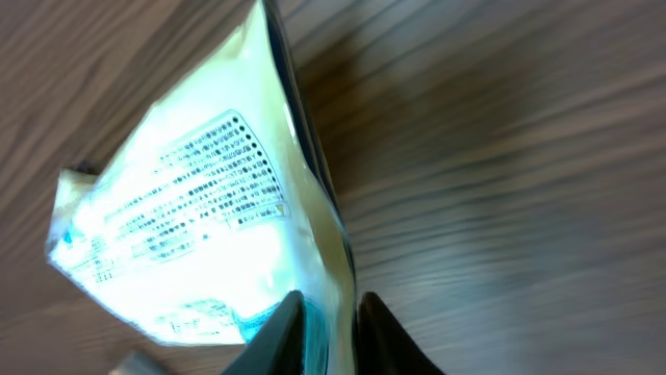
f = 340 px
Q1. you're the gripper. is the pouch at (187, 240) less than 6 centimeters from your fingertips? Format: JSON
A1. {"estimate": false}

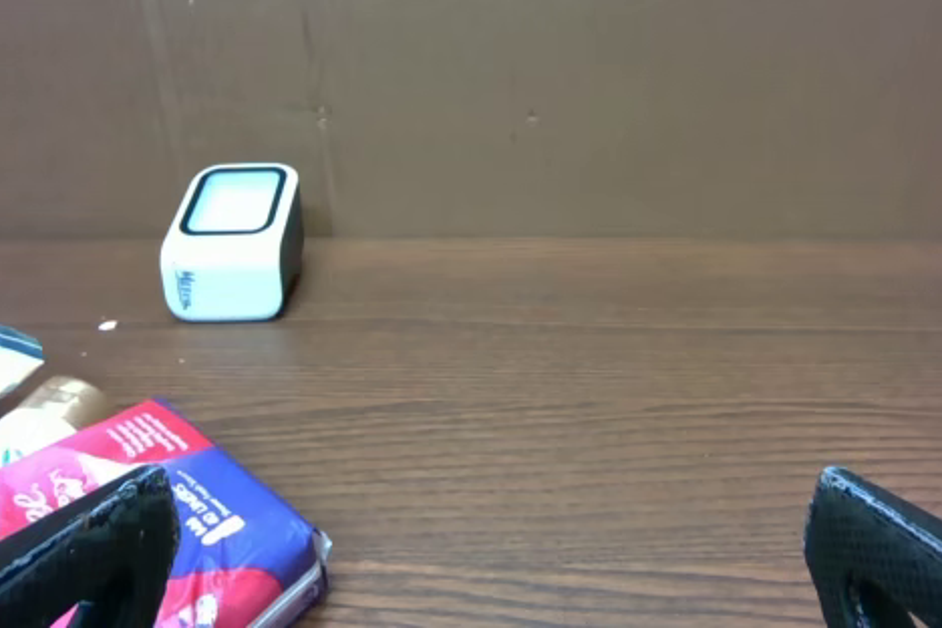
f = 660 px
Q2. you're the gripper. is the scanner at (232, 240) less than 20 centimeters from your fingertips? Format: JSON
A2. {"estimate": false}

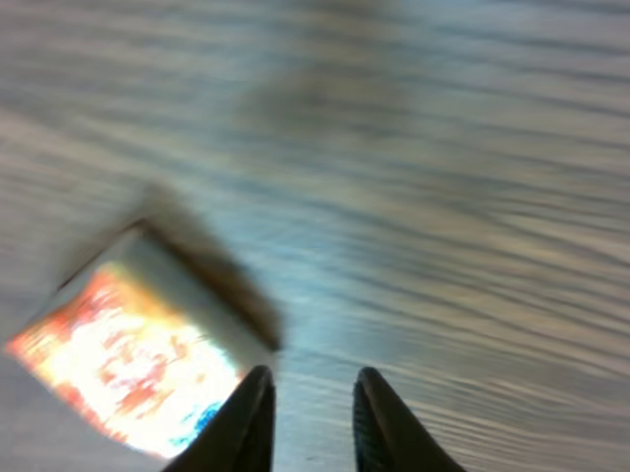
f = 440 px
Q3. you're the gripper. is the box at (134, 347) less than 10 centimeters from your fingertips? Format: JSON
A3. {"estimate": true}

